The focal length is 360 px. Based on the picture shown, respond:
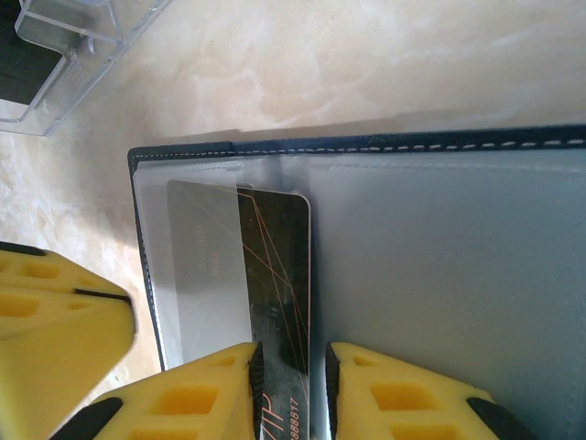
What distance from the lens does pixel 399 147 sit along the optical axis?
0.075 m

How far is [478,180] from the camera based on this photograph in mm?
66

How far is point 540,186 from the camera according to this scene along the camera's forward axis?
6.0 cm

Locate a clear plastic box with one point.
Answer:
[65,47]

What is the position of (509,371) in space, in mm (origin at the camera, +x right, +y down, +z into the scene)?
(41, 28, 68)

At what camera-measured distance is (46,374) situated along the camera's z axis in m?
0.086

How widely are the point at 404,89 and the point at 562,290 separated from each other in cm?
4.7

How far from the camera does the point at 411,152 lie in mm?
73

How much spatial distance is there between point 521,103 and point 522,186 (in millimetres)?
15

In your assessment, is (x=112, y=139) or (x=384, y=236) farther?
(x=112, y=139)

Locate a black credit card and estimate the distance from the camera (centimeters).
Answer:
[274, 275], 10.0 centimeters

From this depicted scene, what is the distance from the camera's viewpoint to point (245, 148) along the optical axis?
10.1 centimetres

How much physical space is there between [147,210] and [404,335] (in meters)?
0.101

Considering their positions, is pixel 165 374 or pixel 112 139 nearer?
pixel 165 374

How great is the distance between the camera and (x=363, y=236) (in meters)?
0.083

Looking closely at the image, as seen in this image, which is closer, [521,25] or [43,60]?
[521,25]

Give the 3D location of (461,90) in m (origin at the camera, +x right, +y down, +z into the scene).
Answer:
(0.032, -0.025, 0.068)

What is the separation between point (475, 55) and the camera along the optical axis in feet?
0.213

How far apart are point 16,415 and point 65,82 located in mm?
140
